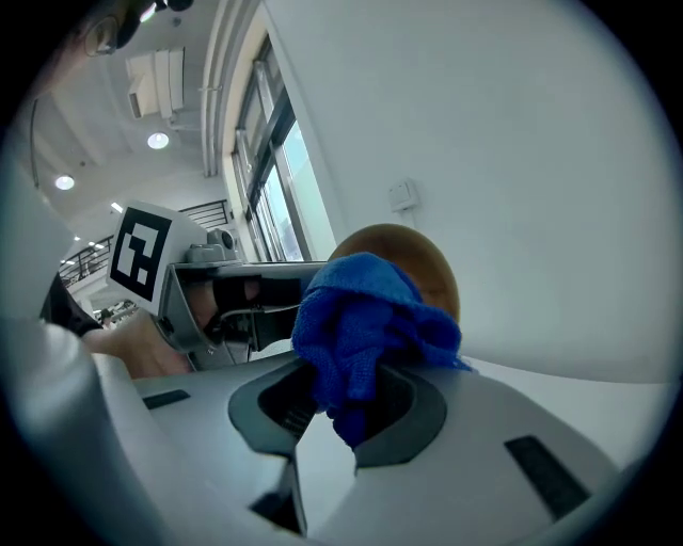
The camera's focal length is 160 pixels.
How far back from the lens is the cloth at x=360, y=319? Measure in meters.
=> 0.082
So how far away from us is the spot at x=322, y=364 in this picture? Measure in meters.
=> 0.080
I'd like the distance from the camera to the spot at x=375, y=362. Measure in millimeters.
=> 79
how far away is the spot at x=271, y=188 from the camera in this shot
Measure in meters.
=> 1.931
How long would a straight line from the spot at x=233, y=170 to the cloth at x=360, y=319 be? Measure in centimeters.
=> 504.2
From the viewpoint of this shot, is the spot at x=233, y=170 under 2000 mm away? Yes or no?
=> no
